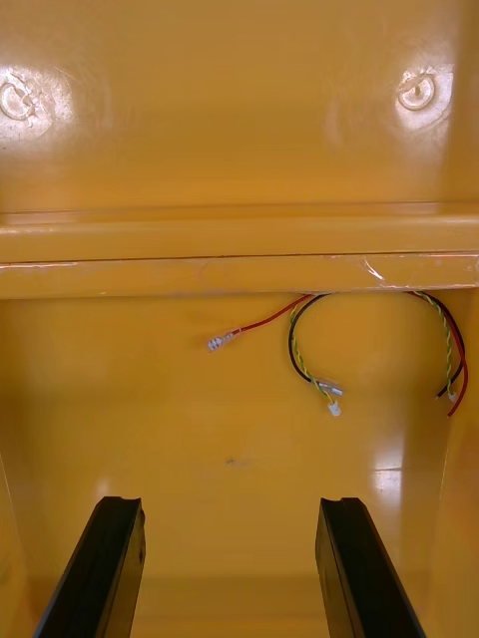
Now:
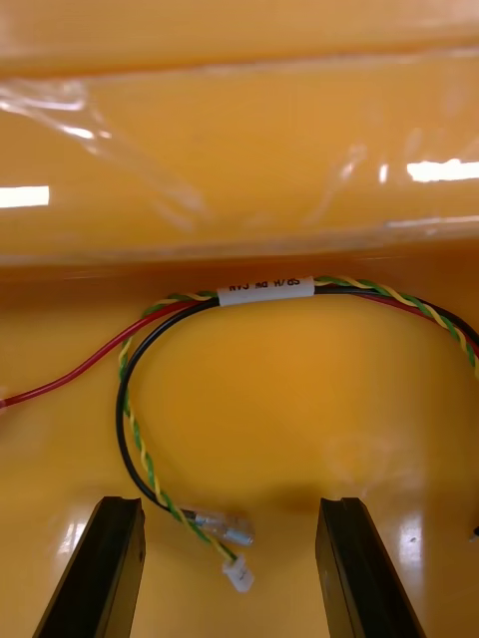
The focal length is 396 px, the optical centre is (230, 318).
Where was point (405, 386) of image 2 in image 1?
[412, 327]
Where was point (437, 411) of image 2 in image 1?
[425, 338]
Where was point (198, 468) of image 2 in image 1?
[320, 362]
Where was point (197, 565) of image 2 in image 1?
[315, 407]
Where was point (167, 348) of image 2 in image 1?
[312, 310]
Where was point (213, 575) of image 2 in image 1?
[322, 411]
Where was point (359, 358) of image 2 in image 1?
[394, 315]
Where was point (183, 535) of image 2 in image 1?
[311, 393]
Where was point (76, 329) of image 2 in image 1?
[274, 301]
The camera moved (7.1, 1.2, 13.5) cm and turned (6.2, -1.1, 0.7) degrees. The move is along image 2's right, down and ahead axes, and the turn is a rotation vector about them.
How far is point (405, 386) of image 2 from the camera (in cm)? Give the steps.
In image 1: (412, 327)
Lens distortion: small
Corrected for the turn = (412, 327) rotated by (-6.2, 1.1, -0.7) degrees = (423, 368)
Shift in x = 423 - 405 = 18 px
Pixels from centre = 423 - 230 = 193 px
Depth = (focal length * move right - pixels from centre * move ahead) / shift = (396 * 7.1 - 193 * 13.5) / 18 = (2811.6 - 2605.5) / 18 = 206.1 / 18 = 11.4 cm
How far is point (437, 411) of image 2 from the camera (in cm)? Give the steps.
In image 1: (425, 338)
Lens distortion: small
Corrected for the turn = (425, 338) rotated by (-6.2, 1.1, -0.7) degrees = (437, 379)
Shift in y = 379 - 411 = -32 px
Pixels from centre = 379 - 318 = 61 px
Depth = (focal length * move down - pixels from centre * move ahead) / shift = (396 * 1.2 - 61 * 13.5) / (-32) = (475.2 - 823.5) / (-32) = -348.3 / (-32) = 10.9 cm
